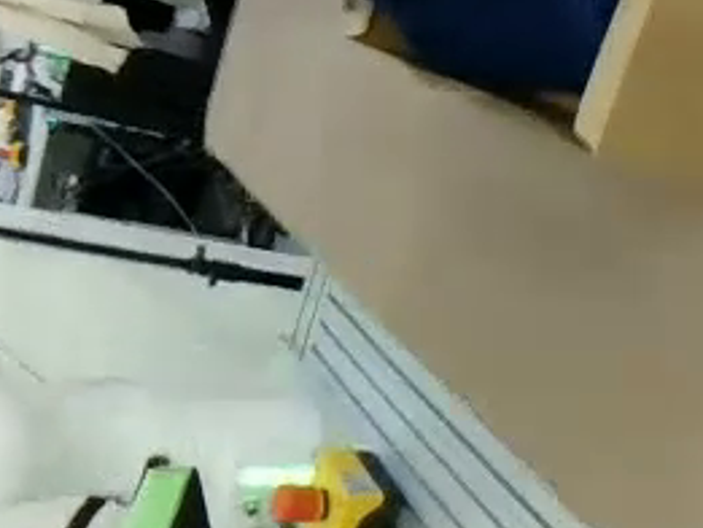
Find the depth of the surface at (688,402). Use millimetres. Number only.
396

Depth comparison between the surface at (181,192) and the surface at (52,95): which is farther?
surface at (181,192)

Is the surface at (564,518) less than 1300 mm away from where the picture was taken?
yes

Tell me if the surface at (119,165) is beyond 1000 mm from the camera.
yes

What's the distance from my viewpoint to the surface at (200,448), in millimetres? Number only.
903

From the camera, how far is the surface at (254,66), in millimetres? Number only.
929

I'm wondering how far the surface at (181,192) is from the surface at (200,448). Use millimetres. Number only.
2624

